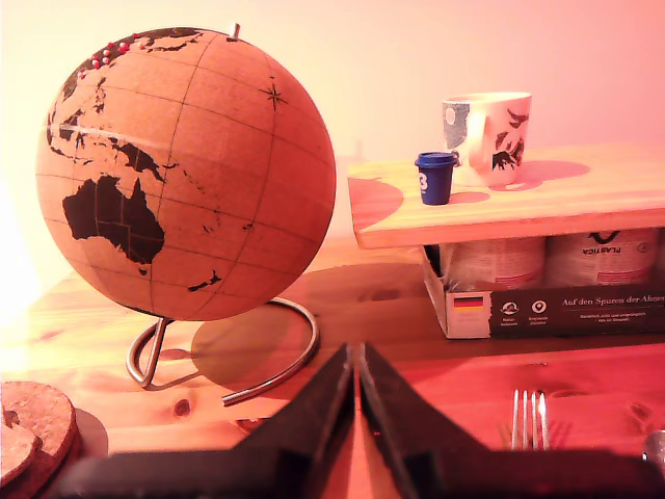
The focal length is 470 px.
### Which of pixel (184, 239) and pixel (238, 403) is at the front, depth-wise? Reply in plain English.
In the depth comparison of pixel (184, 239) and pixel (238, 403), the closer one is pixel (184, 239).

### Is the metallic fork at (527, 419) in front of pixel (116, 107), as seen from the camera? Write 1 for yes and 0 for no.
0

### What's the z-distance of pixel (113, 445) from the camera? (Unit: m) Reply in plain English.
The camera sees pixel (113, 445) at a depth of 0.388 m.

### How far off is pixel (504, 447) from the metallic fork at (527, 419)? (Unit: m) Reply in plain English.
The distance from the metallic fork at (527, 419) to pixel (504, 447) is 0.040 m.

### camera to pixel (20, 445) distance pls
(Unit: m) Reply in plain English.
Seen from the camera, pixel (20, 445) lies at a depth of 0.321 m.

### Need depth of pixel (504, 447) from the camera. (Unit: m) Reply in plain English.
Seen from the camera, pixel (504, 447) lies at a depth of 0.348 m.

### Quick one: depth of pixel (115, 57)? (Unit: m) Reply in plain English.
In this image, the depth of pixel (115, 57) is roughly 0.338 m.

